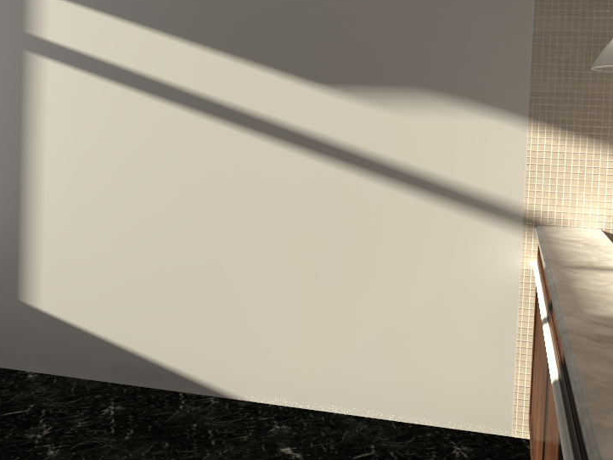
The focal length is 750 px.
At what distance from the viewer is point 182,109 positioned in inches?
165

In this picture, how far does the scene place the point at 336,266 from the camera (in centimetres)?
406

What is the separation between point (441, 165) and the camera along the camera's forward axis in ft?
12.6

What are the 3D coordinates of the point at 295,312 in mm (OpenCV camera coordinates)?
(-61, 447, 4160)

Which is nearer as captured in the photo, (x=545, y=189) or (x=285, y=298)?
(x=545, y=189)

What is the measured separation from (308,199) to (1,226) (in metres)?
1.93

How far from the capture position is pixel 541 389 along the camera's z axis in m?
3.05

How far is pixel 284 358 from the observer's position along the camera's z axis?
4.21 meters

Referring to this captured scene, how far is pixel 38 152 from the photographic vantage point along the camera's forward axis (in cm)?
446

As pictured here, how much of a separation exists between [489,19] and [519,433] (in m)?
2.11

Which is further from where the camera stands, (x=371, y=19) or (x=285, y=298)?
(x=285, y=298)

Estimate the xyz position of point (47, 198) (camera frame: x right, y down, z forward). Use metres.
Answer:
(-1.53, -0.19, 4.48)

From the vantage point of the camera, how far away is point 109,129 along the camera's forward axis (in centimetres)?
432

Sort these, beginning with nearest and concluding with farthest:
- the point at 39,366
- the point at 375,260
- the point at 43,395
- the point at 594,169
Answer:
the point at 594,169, the point at 375,260, the point at 43,395, the point at 39,366

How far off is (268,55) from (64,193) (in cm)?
148

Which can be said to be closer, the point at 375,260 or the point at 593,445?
the point at 593,445

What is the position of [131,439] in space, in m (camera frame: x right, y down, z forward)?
(-0.84, 1.00, 3.77)

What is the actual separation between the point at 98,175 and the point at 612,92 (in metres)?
2.84

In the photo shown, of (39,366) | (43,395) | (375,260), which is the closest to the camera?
(375,260)

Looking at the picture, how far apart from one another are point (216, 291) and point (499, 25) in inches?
82.7

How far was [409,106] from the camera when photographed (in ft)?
12.6

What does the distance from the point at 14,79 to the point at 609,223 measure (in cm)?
343

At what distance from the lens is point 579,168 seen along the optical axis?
366 cm
